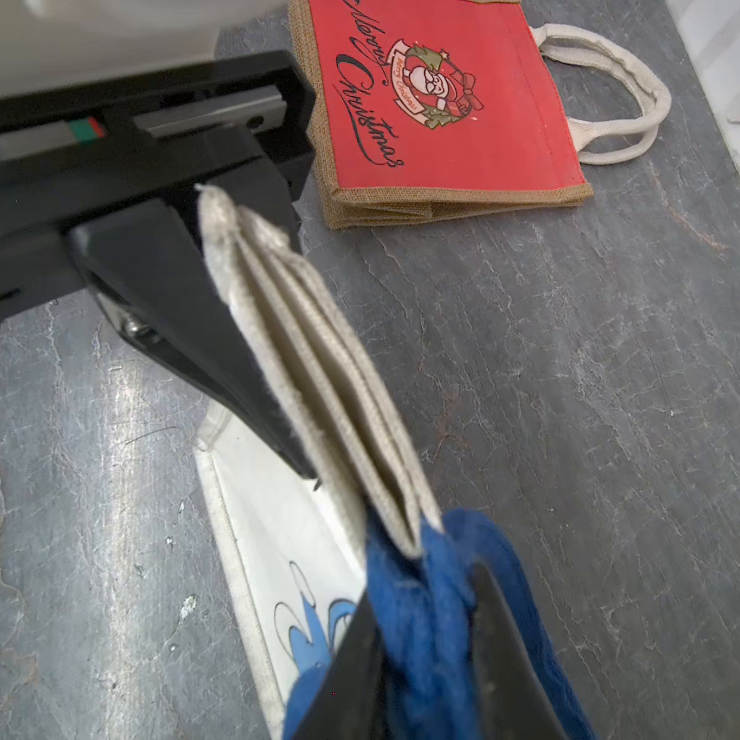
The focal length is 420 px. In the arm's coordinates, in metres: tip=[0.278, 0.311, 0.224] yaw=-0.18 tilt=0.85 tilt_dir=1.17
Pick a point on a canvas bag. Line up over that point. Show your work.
Canvas bag: at (316, 359)
Going straight down, the gripper lands at: (426, 597)
Gap right in the picture ~ -0.028 m
Gap up in the picture ~ 0.045 m
Picture right, in the arm's axes = (cos(yaw), sin(yaw)) = (cos(-0.18), sin(-0.18)) = (0.984, -0.179)
Picture up, in the arm's axes = (-sin(yaw), cos(yaw)) = (0.179, 0.984)
Move = gap right * picture right + gap up * picture up = -0.028 * (0.984, -0.179) + 0.045 * (0.179, 0.984) = (-0.019, 0.049) m
New position = tip + move = (0.278, 0.311) + (-0.019, 0.049) = (0.259, 0.360) m
Distance to move = sqrt((-0.019)**2 + 0.049**2) = 0.053 m
Lined up to begin with (within 0.02 m)? 0.053 >= 0.02, so no
